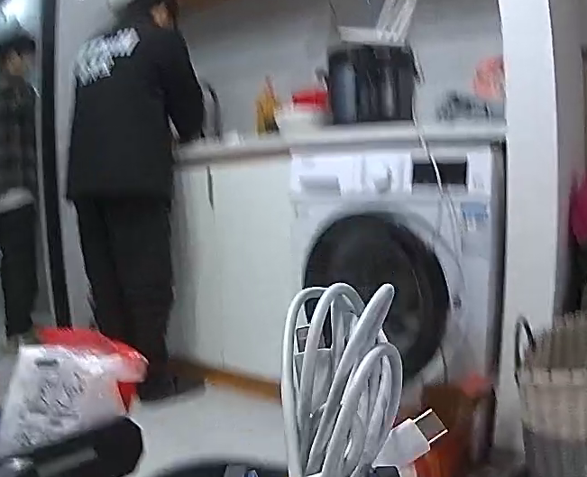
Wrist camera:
<question>Depth check: is pixel (34, 298) in front of pixel (543, 413) from the camera's point of view?
A) Yes B) No</question>
<answer>B) No</answer>
<question>How far away does pixel (499, 218) sit from the point where this was shot?
A) 2.5 ft B) 4.1 ft</question>
<answer>B) 4.1 ft</answer>
<question>Distance from camera: which is greater, pixel (146, 53) or pixel (403, 259)?
A) pixel (403, 259) B) pixel (146, 53)</question>
<answer>B) pixel (146, 53)</answer>
<question>Calculate the distance from pixel (543, 413) to pixel (403, 259).
A) 1.7 ft B) 0.9 ft C) 0.4 ft D) 3.3 ft</question>
<answer>A) 1.7 ft</answer>
<question>Depth comparison between pixel (11, 121) and pixel (513, 448): which is farther?
A) pixel (11, 121) B) pixel (513, 448)</question>
<answer>A) pixel (11, 121)</answer>
<question>How far do you reckon pixel (146, 53) is from pixel (34, 298)?
A) 4.8 ft B) 8.8 ft</question>
<answer>A) 4.8 ft</answer>
<question>What's the length of the vector from pixel (499, 218) to pixel (11, 121)?
A) 4.4 ft B) 11.1 ft C) 2.8 ft D) 7.0 ft</question>
<answer>D) 7.0 ft</answer>
